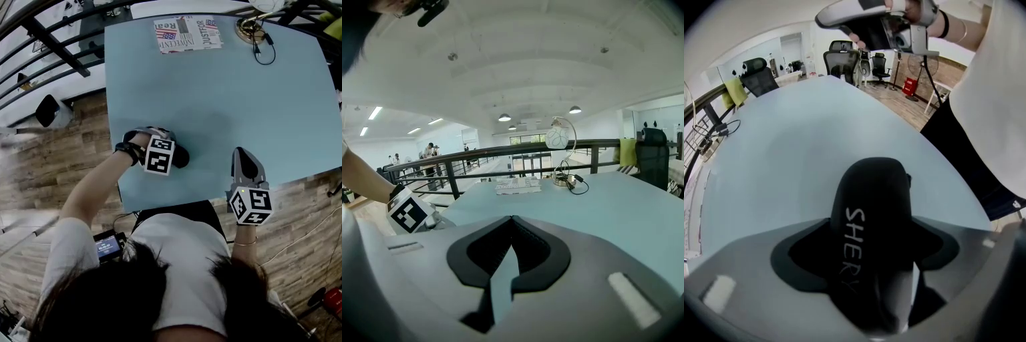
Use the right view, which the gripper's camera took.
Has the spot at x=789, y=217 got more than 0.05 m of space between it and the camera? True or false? true
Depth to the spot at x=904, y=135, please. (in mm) 180 mm
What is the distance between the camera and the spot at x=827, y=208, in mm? 116 mm
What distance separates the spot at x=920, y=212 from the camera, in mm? 106 mm
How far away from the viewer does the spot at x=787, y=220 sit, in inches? 4.2 in
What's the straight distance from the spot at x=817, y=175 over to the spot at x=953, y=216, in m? 0.203 m
